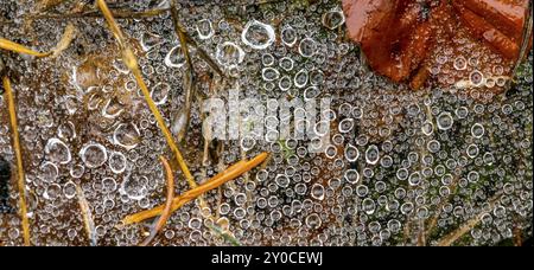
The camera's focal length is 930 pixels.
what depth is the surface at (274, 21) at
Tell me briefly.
Close to 0.200 metres.
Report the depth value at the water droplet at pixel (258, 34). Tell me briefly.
Around 0.201 metres.
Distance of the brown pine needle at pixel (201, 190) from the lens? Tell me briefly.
Estimated at 0.200 metres.
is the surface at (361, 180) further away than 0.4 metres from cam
no
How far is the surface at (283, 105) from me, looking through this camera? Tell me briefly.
Depth: 0.201 metres.
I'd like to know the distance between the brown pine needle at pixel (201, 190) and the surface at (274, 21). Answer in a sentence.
It comes to 0.039 metres.
